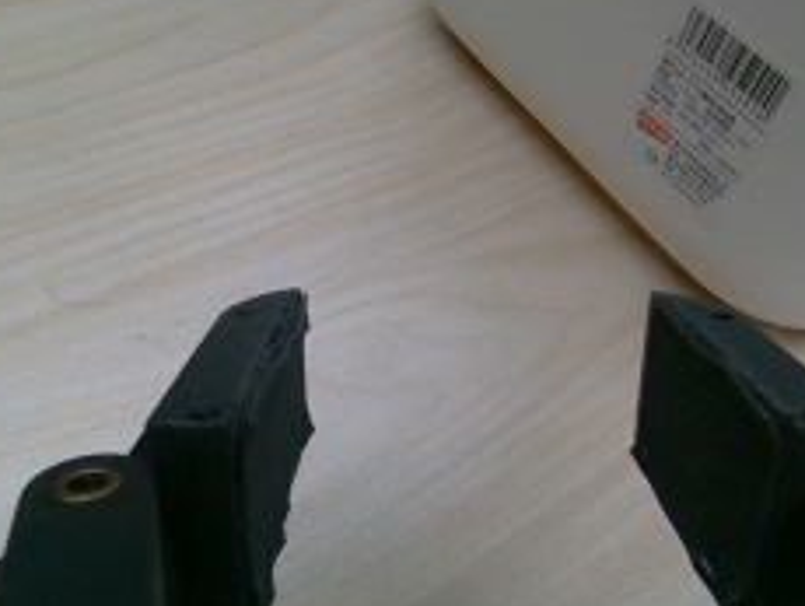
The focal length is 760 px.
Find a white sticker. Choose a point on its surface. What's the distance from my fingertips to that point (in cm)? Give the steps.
Where the fingertips would meet: at (477, 366), depth: about 11.4 cm
White sticker: at (719, 89), depth: about 14.4 cm
Forward = object depth - fingertip depth = 14.4 - 11.4 = 3.0 cm
Right of the fingertips: about 4.9 cm
Down from the fingertips: about -5.0 cm
Straight-line distance = sqrt(forward^2 + right^2 + down^2) = sqrt(3.0^2 + 4.9^2 + (-5.0)^2) = 7.6 cm
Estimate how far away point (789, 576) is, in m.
0.076
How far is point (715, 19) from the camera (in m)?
0.138
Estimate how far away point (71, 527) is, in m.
0.062
